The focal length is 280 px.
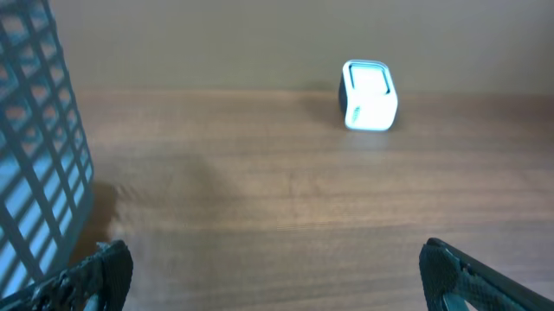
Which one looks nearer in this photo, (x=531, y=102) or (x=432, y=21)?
(x=432, y=21)

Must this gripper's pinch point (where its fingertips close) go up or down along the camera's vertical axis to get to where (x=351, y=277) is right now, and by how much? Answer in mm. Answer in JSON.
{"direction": "down", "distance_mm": 92}

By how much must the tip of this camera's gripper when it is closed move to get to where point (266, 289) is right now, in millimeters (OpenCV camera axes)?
(-11, 97, 178)

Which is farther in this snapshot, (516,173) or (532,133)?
(532,133)

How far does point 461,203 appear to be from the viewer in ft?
1.26

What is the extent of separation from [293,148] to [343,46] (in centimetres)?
28.2

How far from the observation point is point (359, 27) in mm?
577

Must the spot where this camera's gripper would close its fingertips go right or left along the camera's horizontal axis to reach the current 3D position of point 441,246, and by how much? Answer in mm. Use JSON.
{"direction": "right", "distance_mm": 50}

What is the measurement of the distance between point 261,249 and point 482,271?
259 mm

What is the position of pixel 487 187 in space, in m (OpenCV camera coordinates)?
(0.313, 0.046, 0.416)

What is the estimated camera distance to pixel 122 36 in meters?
0.55

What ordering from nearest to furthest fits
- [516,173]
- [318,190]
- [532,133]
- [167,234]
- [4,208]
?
[4,208] → [167,234] → [318,190] → [516,173] → [532,133]

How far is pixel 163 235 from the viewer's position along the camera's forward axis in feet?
1.04

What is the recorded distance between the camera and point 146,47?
1.849 feet

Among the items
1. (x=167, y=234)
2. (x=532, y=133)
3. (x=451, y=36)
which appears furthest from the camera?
(x=451, y=36)

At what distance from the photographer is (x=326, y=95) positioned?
24.85 inches

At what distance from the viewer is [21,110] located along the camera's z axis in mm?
197

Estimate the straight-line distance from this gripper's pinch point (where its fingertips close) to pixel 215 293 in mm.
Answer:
208

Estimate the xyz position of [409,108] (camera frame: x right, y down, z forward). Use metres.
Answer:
(0.282, -0.103, 0.606)

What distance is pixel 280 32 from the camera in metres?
0.57

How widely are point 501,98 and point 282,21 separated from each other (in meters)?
0.57

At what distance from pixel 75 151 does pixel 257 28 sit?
408 mm

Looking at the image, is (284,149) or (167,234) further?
(284,149)

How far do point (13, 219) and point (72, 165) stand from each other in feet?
0.34

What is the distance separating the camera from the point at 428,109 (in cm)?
60.8

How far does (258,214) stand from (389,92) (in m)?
0.33

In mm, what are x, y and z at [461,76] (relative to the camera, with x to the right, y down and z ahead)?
(440, -192, 669)
